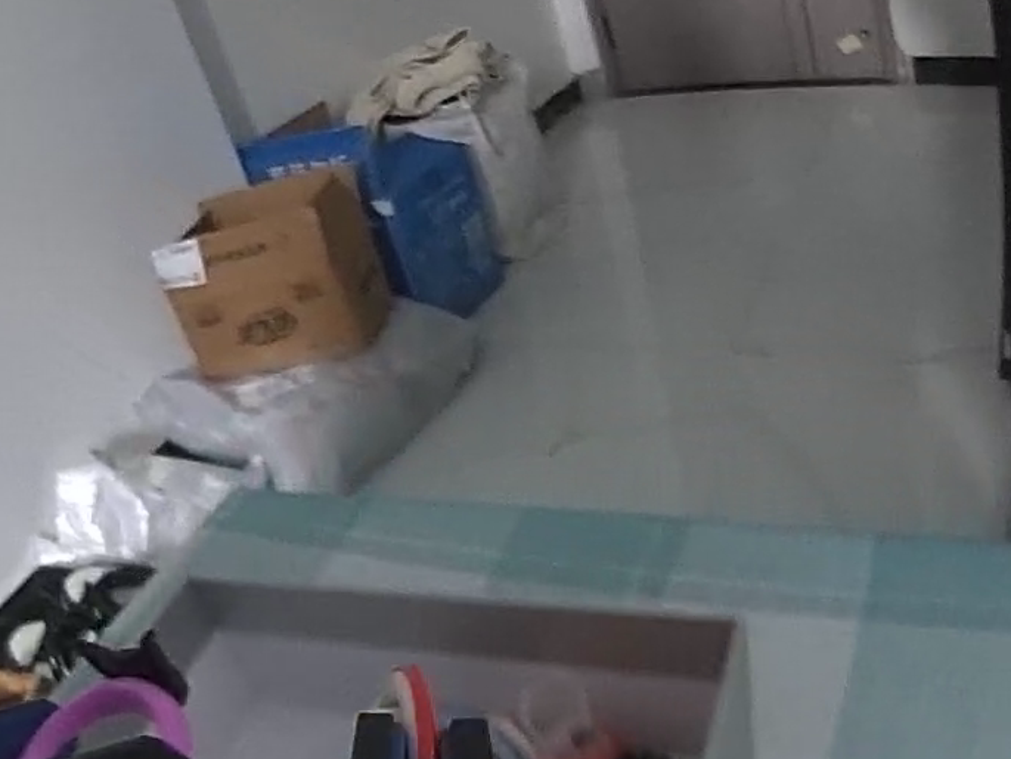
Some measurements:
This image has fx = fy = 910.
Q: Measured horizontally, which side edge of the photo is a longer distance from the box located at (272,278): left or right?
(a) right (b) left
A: a
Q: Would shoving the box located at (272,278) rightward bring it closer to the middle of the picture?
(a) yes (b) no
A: a
